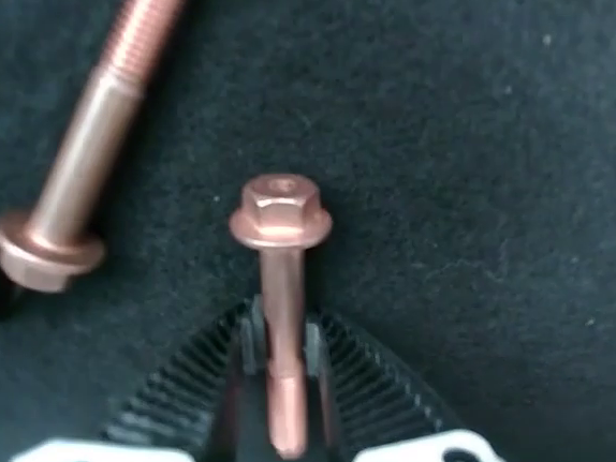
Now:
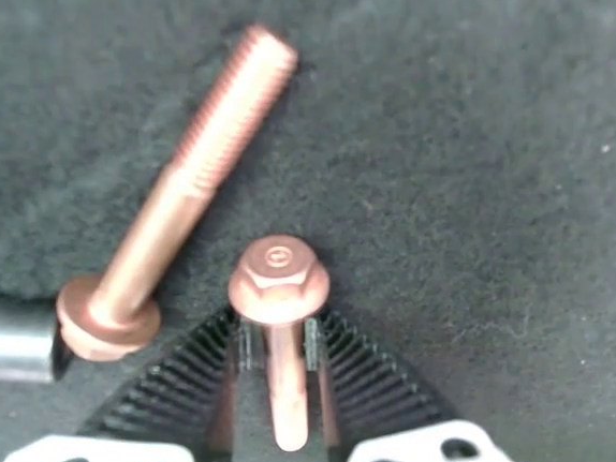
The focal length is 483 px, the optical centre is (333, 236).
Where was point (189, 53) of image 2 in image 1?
out of view
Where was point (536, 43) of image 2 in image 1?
out of view
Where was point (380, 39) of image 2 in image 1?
out of view
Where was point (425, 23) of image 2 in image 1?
out of view
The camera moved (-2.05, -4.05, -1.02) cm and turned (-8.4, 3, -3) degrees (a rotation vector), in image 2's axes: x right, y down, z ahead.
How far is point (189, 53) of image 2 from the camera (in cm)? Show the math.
Match in image 1: out of view, so can't triangulate
Depth ≈ 10.6 cm
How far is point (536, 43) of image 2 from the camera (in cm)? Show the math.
Match in image 1: out of view, so can't triangulate
Depth ≈ 10.7 cm
